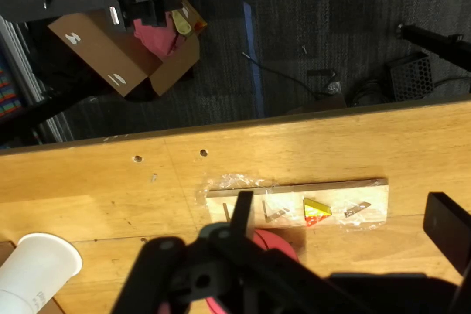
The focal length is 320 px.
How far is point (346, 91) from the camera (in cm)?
122.6
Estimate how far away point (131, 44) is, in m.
1.05
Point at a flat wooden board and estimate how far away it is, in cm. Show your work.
Location: (375, 196)
Edges: (209, 214), (387, 201)
Span in pixels = √((387 − 209)² + (214 − 201)²) = 178 px
Real span ≈ 21.5 cm
Distance from the camera = focal length × real span / span in pixels = 320 × 21.5 / 178 = 38.7 cm
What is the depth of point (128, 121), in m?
1.33
